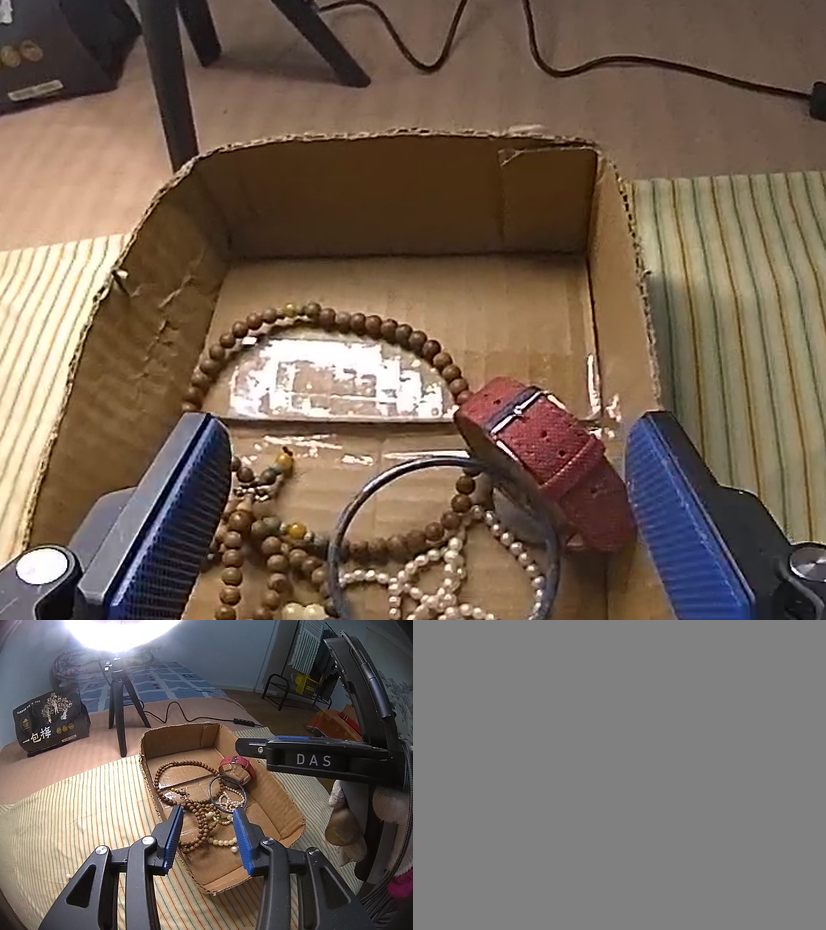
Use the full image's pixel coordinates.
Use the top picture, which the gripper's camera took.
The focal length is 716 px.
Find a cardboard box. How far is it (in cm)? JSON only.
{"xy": [621, 306], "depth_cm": 22.2}
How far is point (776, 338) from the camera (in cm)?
24.5
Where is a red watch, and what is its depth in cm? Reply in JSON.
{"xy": [547, 452], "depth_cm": 17.6}
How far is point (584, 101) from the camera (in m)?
0.353
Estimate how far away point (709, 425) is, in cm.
23.0
